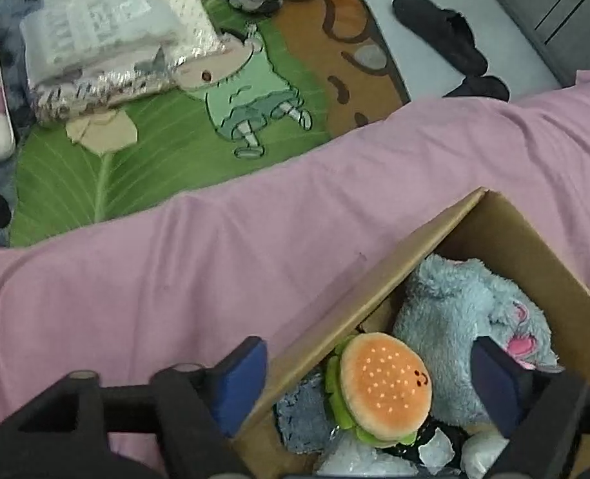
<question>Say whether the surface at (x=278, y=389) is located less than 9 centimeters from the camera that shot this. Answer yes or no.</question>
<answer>No</answer>
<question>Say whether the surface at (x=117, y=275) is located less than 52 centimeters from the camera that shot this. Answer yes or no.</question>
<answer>Yes</answer>
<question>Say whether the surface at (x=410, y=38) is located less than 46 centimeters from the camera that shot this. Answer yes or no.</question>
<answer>No</answer>
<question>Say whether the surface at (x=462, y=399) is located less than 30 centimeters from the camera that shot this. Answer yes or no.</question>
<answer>Yes</answer>
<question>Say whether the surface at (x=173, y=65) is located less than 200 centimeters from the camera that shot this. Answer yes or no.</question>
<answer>Yes</answer>
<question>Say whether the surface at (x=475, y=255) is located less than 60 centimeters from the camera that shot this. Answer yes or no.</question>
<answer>Yes</answer>
